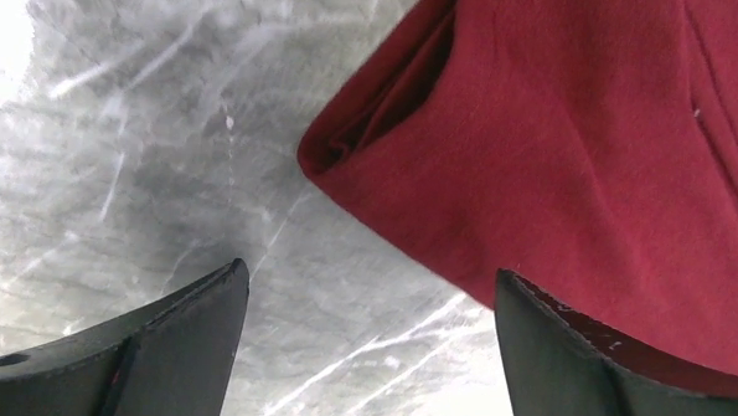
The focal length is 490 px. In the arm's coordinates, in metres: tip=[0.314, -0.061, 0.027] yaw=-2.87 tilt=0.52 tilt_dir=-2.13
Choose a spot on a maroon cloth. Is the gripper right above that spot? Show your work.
Maroon cloth: at (568, 122)
Going straight down, the gripper lands at: (350, 246)
Gap right in the image ≈ 0.075 m
Gap up in the image ≈ 0.037 m
Image right, in the arm's axes = (cos(yaw), sin(yaw)) = (cos(-2.87), sin(-2.87)) = (-0.963, -0.268)
Image up, in the arm's axes = (-sin(yaw), cos(yaw)) = (0.268, -0.963)
Move = gap right × image right + gap up × image up = 0.075 × (-0.963, -0.268) + 0.037 × (0.268, -0.963) = (-0.062, -0.056) m
Target = tip + move = (0.314, -0.061) + (-0.062, -0.056) = (0.252, -0.117) m
Distance to move = √((-0.062)² + (-0.056)²) = 0.084 m
Lined up (within 0.02 m)? 0.084 ≥ 0.02, so no
